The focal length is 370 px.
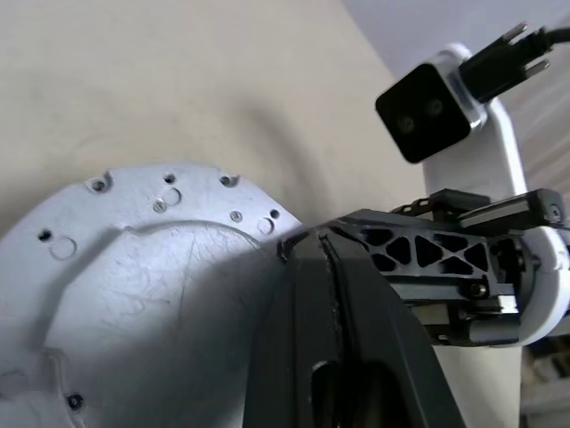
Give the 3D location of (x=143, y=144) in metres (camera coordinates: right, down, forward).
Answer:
(-0.062, -0.030, 0.158)

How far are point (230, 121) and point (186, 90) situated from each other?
29 millimetres

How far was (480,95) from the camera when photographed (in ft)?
0.501

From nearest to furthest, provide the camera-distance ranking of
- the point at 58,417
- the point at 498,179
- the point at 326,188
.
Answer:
the point at 58,417 < the point at 498,179 < the point at 326,188

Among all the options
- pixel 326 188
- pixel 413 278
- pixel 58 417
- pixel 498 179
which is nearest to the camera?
pixel 58 417

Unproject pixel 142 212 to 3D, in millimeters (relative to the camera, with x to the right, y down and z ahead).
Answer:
(-36, 0, 92)

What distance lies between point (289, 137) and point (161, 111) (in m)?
0.094

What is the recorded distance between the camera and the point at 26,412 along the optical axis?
0.220 ft

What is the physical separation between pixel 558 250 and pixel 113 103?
0.185m

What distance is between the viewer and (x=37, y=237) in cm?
7.9

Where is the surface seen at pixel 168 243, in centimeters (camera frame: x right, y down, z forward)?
(-2.9, 0.7, 9.0)

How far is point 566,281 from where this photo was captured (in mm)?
130

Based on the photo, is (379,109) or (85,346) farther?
(379,109)

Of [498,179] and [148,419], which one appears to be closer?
[148,419]

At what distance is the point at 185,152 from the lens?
0.566ft

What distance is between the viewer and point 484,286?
0.121 metres

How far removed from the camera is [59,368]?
71 millimetres

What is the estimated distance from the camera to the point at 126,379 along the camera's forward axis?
7.7cm

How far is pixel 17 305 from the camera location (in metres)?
0.072

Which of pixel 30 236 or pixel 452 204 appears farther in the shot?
pixel 452 204

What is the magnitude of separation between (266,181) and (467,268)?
4.58 inches

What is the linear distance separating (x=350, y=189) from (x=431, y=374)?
8.48 inches

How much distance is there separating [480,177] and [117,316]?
15.4cm
